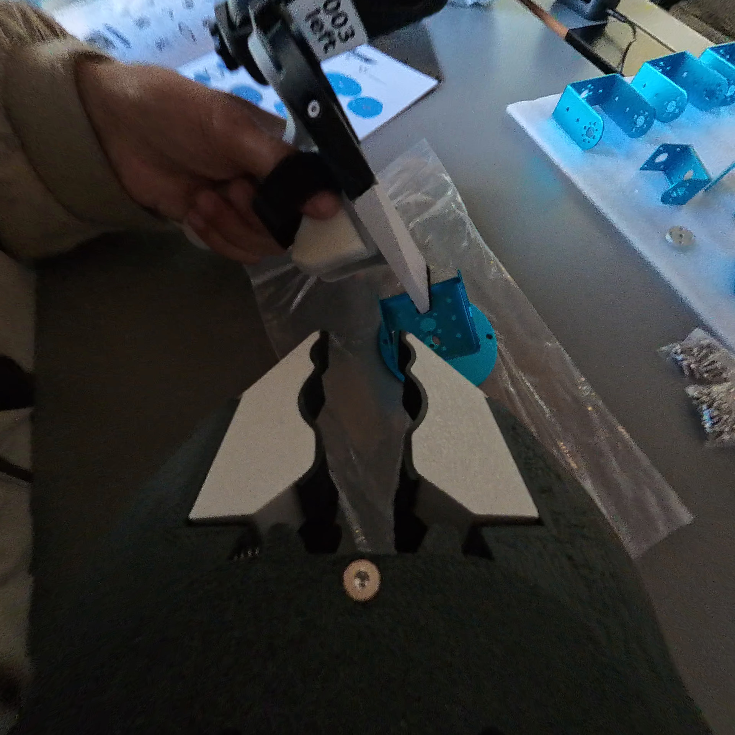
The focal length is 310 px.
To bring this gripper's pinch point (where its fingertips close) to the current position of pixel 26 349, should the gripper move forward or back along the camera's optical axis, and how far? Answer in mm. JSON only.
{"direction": "forward", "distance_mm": 43}

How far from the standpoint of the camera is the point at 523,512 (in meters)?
0.063

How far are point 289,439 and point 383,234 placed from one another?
110mm

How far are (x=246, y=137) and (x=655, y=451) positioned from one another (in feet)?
0.929

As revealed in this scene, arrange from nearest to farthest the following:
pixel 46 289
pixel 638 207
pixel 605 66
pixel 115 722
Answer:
1. pixel 115 722
2. pixel 46 289
3. pixel 638 207
4. pixel 605 66

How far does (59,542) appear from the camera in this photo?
15.9 cm

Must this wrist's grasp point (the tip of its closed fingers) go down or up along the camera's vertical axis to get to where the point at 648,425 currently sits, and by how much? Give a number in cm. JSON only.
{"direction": "down", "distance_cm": 5.2}

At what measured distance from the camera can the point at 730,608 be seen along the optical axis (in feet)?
0.517

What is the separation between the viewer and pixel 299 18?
0.160m

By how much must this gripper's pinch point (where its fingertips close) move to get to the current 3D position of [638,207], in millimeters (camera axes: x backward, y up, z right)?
(-109, 120, 230)

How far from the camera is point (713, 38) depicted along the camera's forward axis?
197.2 centimetres

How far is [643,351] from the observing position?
0.213m

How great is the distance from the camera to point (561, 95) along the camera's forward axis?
32.0cm

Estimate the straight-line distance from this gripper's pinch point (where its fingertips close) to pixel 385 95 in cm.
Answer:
31.5

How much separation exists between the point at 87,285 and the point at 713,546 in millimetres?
423

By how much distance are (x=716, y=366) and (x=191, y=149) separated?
339 mm

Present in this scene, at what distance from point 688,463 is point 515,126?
32.4 cm

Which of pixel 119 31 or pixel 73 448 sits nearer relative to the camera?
pixel 73 448

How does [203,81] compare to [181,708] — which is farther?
[203,81]

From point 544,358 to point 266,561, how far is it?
211mm

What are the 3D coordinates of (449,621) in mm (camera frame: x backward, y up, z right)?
(-45, -37, 12)

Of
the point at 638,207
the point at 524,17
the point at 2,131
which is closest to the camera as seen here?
the point at 2,131

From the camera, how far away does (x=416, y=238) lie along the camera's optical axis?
24.1cm

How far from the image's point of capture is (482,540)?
6.0 centimetres

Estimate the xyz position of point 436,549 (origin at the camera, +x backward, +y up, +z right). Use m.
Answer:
(-0.057, -0.033, 0.013)

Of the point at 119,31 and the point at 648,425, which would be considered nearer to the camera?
the point at 648,425

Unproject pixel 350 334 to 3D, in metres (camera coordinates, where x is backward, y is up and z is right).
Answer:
(-0.212, 0.023, -0.012)
